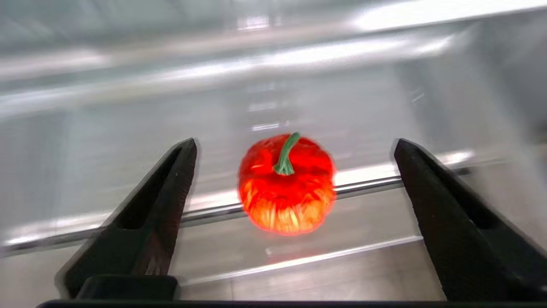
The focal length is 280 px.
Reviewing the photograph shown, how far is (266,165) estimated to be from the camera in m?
0.21

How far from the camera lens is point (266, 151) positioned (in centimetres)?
20.8

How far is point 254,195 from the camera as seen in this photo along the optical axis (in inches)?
7.95

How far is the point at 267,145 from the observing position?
0.681ft

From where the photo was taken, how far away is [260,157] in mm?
208

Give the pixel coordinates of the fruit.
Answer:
(286, 188)
